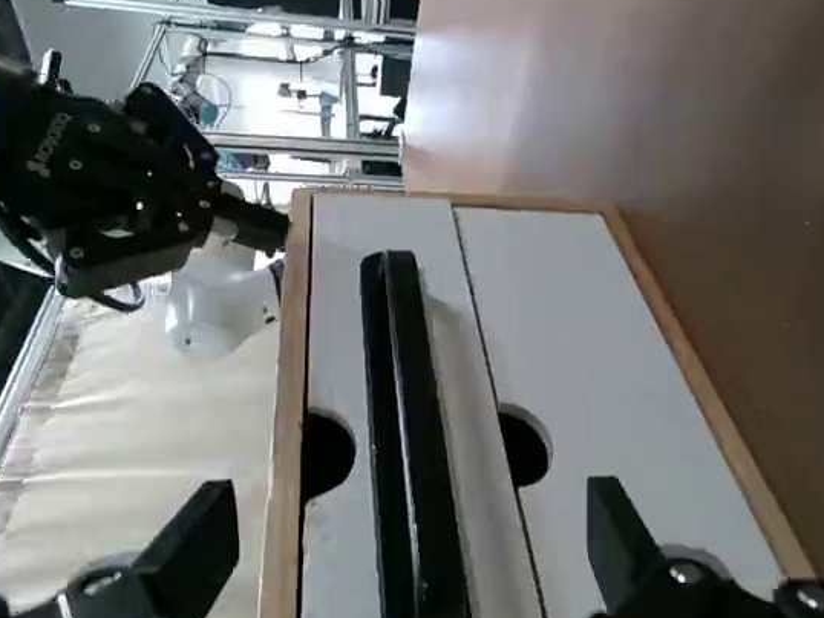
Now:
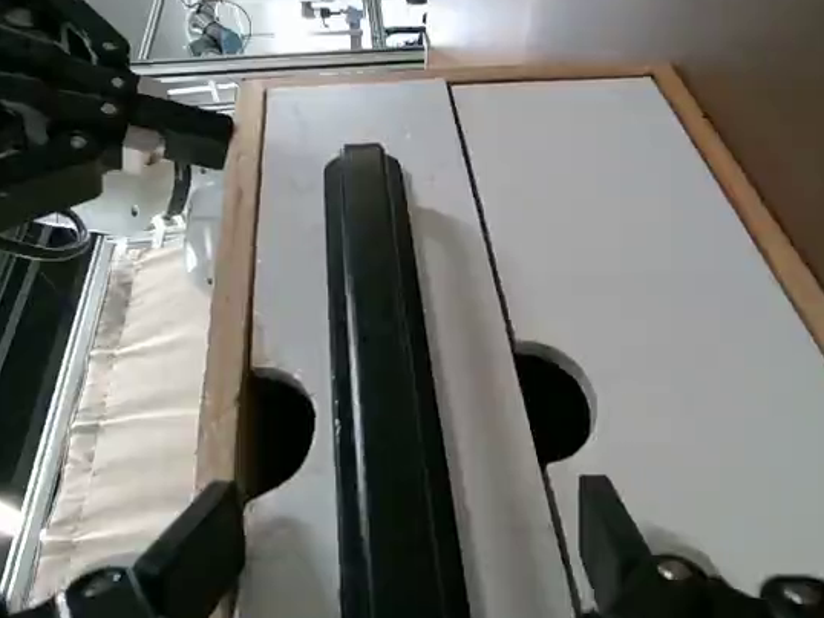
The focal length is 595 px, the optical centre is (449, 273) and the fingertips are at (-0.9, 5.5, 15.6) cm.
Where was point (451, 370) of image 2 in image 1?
[452, 418]
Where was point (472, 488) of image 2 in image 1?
[465, 500]
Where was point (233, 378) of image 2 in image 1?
[298, 411]
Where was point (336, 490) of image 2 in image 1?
[372, 494]
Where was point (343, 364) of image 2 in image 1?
[384, 407]
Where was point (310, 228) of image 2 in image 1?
[350, 305]
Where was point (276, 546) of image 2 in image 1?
[331, 530]
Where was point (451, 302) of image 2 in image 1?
[452, 368]
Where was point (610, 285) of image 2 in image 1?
[565, 367]
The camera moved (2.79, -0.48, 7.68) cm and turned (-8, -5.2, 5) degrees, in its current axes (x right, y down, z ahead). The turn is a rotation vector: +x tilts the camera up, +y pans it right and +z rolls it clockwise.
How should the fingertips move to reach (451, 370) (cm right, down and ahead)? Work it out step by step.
In image 1: (452, 418)
Lens distortion: small
Without the rotation = (452, 418) rotated by (8, 5.2, -5) degrees = (514, 330)
Shift in x = 514 - 451 = 63 px
Pixels from centre = 514 - 449 = 65 px
Depth = (focal length · move right - pixels from centre · move ahead) / shift = (595 · 2.79 - 65 · 7.68) / 63 = (1660.05 - 499.2) / 63 = 1160.85 / 63 = 18.4 cm
Right of the camera = (x - centre x) · depth / focal length = (451 - 449) · 18.4 / 595 = 0.1 cm
Down from the camera = (y - centre y) · depth / focal length = (370 - 273) · 18.4 / 595 = 3.0 cm
From the fingertips = (right, down, depth) - fingertips = (0.1, 3.0, 18.4) - (-0.9, 5.5, 15.6) = (1.0, -2.5, 2.8) cm
Is that point where the fingertips would close? no
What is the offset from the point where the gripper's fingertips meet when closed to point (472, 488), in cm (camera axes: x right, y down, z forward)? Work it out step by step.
In image 1: (465, 500)
Lens distortion: small
Without the rotation = (465, 500) rotated by (8, 5.2, -5) degrees = (533, 406)
Shift in y = 406 - 488 = -82 px
Pixels from centre = 406 - 273 = 133 px
Depth = (focal length · move down - pixels from centre · move ahead) / shift = (595 · (-0.48) - 133 · 7.68) / (-82) = (-285.6 - 1021.44) / (-82) = -1307.04 / (-82) = 15.9 cm
Right of the camera = (x - centre x) · depth / focal length = (472 - 449) · 15.9 / 595 = 0.6 cm
Down from the camera = (y - centre y) · depth / focal length = (488 - 273) · 15.9 / 595 = 5.7 cm
From the fingertips = (right, down, depth) - fingertips = (0.6, 5.7, 15.9) - (-0.9, 5.5, 15.6) = (1.5, 0.2, 0.3) cm
Is that point where the fingertips would close? yes
